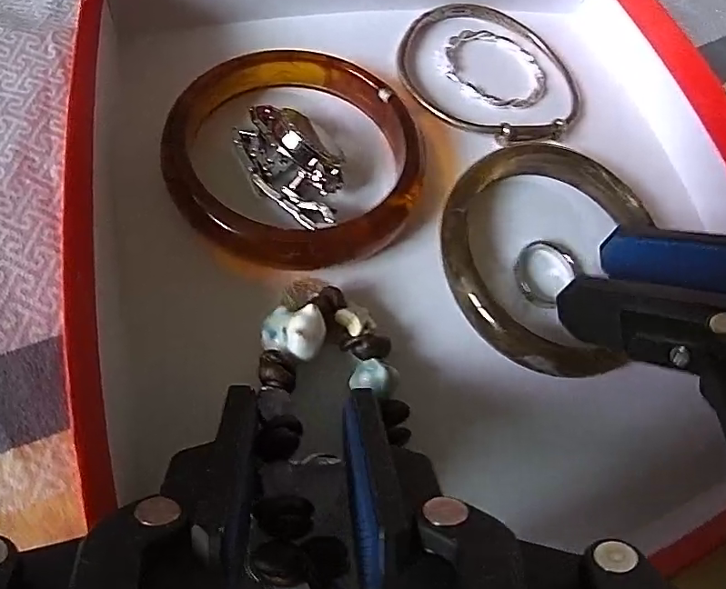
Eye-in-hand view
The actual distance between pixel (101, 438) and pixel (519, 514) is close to ten centimetres.
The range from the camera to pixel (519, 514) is thirteen centimetres.
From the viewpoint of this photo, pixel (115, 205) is fourteen centimetres away.
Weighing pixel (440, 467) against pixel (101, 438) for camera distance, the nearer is pixel (101, 438).
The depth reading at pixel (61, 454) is eleven centimetres.
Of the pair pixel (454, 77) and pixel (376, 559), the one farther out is pixel (454, 77).
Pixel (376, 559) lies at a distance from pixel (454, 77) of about sixteen centimetres.
